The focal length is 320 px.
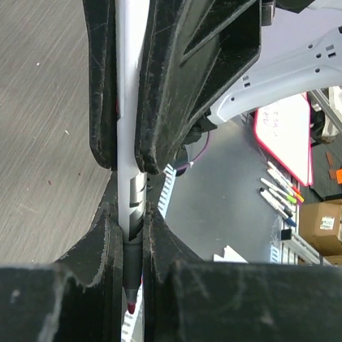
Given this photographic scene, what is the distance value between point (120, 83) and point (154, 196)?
1.562ft

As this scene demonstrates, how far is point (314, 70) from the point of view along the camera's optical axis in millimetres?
415

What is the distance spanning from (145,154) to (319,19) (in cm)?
70.9

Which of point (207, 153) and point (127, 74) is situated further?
point (207, 153)

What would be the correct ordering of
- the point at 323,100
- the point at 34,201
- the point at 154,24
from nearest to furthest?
the point at 154,24
the point at 34,201
the point at 323,100

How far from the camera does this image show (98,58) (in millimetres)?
100

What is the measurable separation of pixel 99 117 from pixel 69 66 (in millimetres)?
465

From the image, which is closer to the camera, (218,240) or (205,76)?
(205,76)

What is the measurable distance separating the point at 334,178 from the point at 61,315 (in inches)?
148.03

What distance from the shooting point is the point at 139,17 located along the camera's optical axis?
9.3cm

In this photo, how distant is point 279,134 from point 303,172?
138mm

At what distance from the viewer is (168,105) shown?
0.10 metres

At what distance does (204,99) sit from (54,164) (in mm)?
374

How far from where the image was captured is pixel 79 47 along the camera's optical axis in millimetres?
538

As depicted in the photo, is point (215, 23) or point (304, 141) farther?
point (304, 141)

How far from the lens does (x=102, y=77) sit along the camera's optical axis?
0.10 metres

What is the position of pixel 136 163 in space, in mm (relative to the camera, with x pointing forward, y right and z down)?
(109, -12, -3)

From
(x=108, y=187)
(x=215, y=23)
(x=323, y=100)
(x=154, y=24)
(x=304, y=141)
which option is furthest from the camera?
(x=323, y=100)

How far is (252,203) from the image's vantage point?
31.28 inches

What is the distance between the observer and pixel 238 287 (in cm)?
3.5

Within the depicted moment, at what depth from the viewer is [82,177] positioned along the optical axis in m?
0.48

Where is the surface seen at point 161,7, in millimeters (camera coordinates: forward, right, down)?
(93, -3, -48)

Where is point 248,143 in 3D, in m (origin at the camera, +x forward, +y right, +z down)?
(0.856, 0.199, -0.072)
